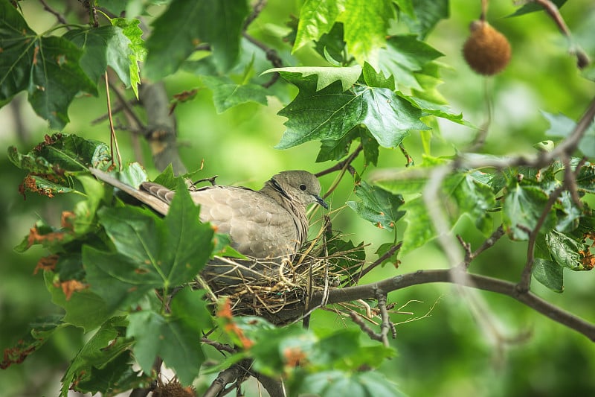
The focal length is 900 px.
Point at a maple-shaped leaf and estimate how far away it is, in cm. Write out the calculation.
Pixel: (346, 113)
Edge pixels: (281, 110), (424, 115)
Size in the image = sqrt((424 - 281)^2 + (115 - 110)^2) = 143 px
Real size ≈ 14.8 cm
Depth = focal length * real size / size in the image = 900 * 14.8 / 143 = 93.1 cm
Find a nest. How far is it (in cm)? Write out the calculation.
Pixel: (277, 281)
Edge pixels: (207, 293), (362, 266)
Size in the image = sqrt((362 - 207)^2 + (293 - 266)^2) = 157 px
Real size ≈ 17.2 cm
Depth = focal length * real size / size in the image = 900 * 17.2 / 157 = 98.6 cm
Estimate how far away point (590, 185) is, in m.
0.843
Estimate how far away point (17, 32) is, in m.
0.830
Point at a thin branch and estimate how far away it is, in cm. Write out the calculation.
Pixel: (111, 126)
Edge pixels: (105, 71), (120, 170)
Size in the image = sqrt((120 - 105)^2 + (170 - 71)^2) = 100 px
Real size ≈ 10.2 cm
Depth = focal length * real size / size in the image = 900 * 10.2 / 100 = 91.8 cm
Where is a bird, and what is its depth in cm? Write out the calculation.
Pixel: (245, 220)
Edge pixels: (91, 170), (307, 229)
Size in the image = sqrt((307 - 91)^2 + (229 - 170)^2) = 224 px
Real size ≈ 25.9 cm
Depth = focal length * real size / size in the image = 900 * 25.9 / 224 = 104.1 cm
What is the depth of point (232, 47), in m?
0.723
